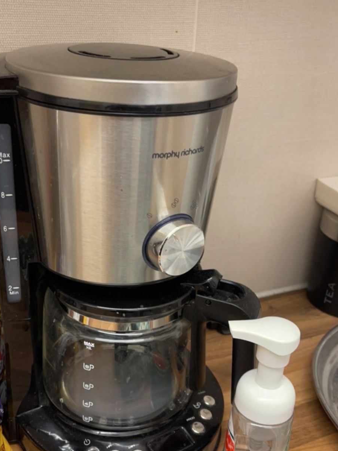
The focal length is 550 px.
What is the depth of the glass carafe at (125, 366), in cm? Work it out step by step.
Endpoints: (42, 358), (189, 358)
True size ≈ 16.6 cm
Size in the image = 189 - 42 = 147 px
Depth = focal length * true size / size in the image = 550 * 16.6 / 147 = 62.1 cm
